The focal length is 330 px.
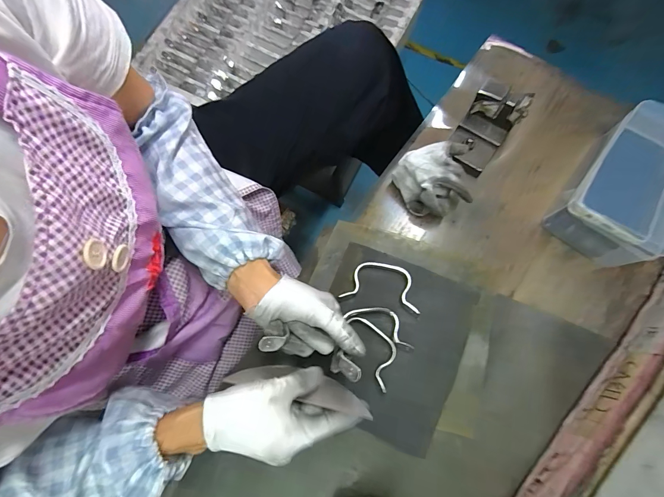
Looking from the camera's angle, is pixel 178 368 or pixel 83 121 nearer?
pixel 83 121

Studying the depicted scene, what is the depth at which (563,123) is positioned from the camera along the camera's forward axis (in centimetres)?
49.4

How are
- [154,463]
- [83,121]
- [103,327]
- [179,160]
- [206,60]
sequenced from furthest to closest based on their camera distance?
1. [206,60]
2. [179,160]
3. [154,463]
4. [103,327]
5. [83,121]

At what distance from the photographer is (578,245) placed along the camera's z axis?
1.430ft

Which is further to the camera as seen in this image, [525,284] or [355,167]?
[355,167]

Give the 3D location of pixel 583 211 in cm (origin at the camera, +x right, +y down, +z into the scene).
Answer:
(28.7, -4.2, 38.1)

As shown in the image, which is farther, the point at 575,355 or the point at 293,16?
the point at 293,16

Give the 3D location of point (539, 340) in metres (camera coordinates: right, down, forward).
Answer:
(0.253, 0.113, 0.407)

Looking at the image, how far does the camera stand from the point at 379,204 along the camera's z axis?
476 millimetres

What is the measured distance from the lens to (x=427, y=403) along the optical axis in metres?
0.375

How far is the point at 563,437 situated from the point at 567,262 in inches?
8.44

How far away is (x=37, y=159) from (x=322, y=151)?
0.372 metres

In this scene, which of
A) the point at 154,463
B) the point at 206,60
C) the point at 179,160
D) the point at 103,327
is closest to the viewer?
the point at 103,327

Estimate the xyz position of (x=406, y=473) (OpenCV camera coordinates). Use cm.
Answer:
(8.6, 26.1, 38.7)

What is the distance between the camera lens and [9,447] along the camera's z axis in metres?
0.217

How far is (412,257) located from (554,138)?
11.14 inches

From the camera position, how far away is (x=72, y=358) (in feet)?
0.765

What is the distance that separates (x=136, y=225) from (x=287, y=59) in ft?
1.083

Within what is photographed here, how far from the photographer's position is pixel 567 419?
382mm

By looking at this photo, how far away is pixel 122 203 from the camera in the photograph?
254mm

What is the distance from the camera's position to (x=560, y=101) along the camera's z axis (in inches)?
19.41

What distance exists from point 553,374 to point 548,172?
0.275 m

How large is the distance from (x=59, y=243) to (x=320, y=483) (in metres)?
0.364
